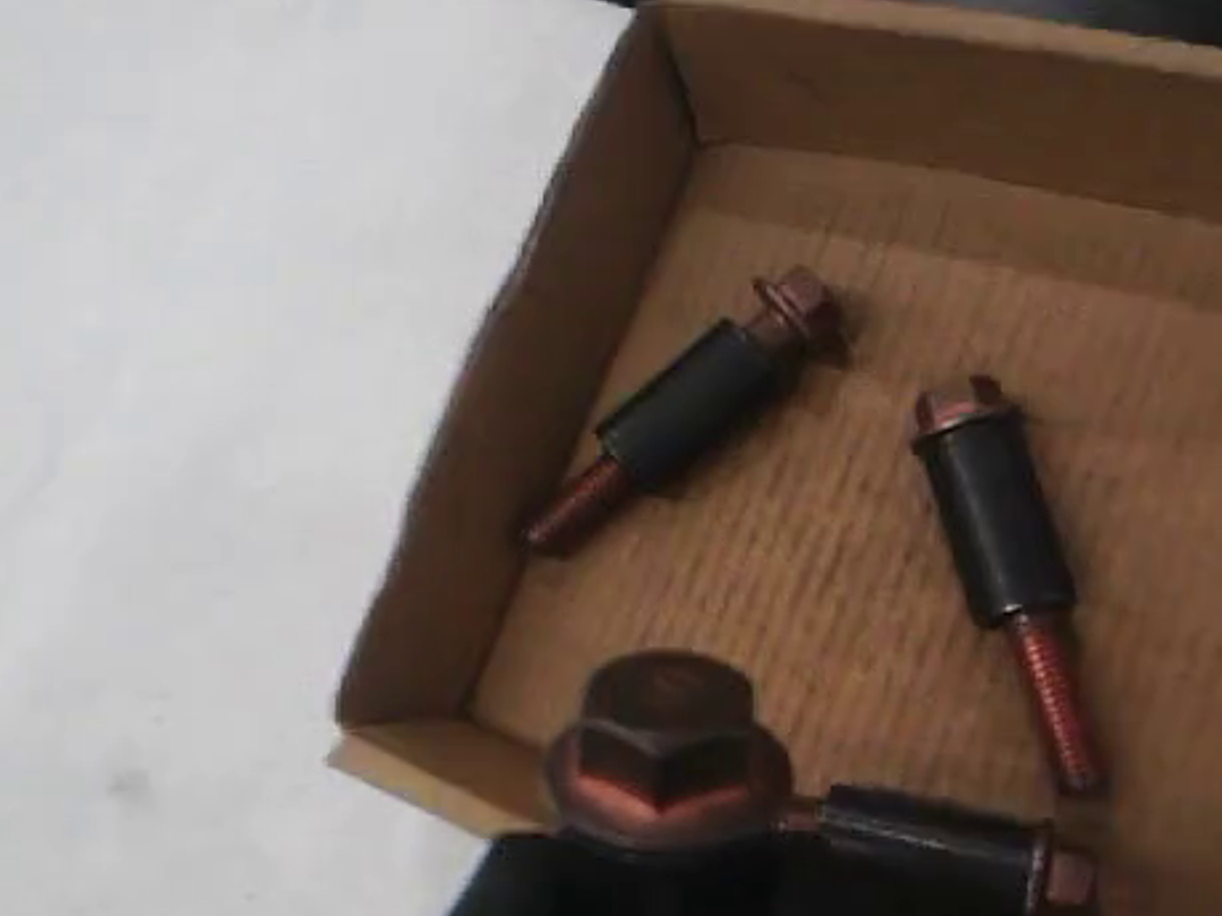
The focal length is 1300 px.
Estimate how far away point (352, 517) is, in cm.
27.7
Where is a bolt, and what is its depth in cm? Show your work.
Position in the image: (741, 366)
Edge pixels: (548, 504), (830, 293)
Span in pixels = sqrt((830 - 548)^2 + (504 - 293)^2) = 352 px
Real span: about 6.7 cm
Distance = focal length * real span / span in pixels = 1300 * 6.7 / 352 = 24.7 cm
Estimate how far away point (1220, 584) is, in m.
0.225
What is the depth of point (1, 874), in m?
0.277
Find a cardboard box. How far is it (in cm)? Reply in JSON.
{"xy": [1220, 259], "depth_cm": 23.9}
